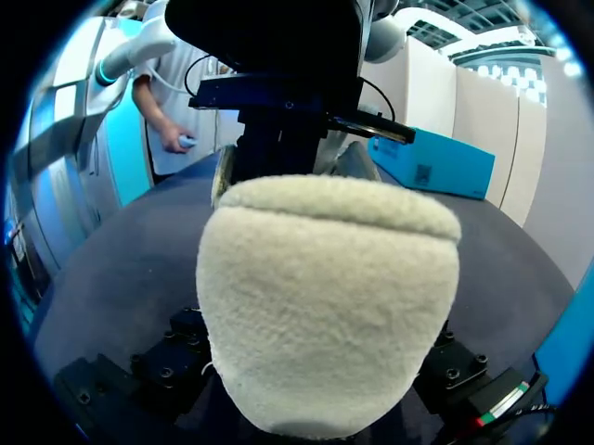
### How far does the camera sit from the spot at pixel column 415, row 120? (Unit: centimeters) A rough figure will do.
Depth: 137 centimeters.

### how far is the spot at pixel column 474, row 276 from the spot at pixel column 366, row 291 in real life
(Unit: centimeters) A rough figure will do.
About 22 centimeters.

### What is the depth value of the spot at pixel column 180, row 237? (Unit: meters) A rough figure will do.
That's 0.21 meters.

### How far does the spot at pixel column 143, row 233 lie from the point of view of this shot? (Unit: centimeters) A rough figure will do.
I'd estimate 21 centimeters.

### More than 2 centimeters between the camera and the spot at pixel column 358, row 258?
Yes

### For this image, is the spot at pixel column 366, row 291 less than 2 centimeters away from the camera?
No

